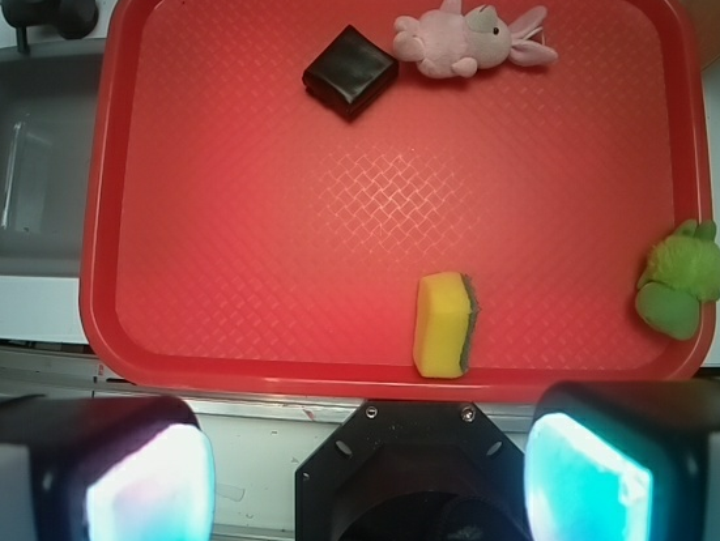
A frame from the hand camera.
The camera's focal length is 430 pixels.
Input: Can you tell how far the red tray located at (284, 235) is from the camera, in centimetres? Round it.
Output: That's 30 cm.
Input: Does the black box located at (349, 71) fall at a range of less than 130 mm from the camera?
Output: No
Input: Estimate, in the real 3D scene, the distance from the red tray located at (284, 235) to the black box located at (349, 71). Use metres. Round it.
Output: Approximately 0.12 m.
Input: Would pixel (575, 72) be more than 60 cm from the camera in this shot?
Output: No
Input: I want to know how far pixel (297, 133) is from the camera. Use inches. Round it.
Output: The depth is 12 in.
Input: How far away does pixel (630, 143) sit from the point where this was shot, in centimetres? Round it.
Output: 31 cm, roughly.
